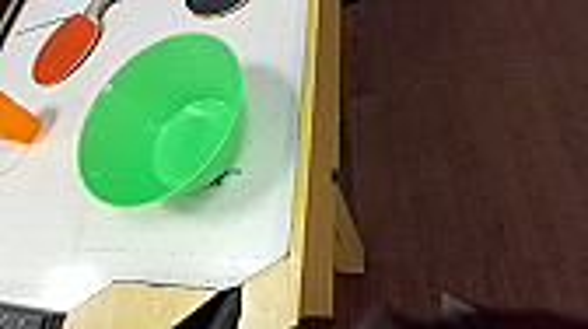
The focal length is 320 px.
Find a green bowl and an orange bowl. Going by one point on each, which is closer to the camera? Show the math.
Green bowl: pixel (162, 117), depth ≈ 41.7 cm
Orange bowl: pixel (15, 117), depth ≈ 49.5 cm
Compare the depths: 41.7 < 49.5
Closer: green bowl
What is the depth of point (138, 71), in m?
0.389
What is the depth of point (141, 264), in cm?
34.4
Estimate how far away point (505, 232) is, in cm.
88.6
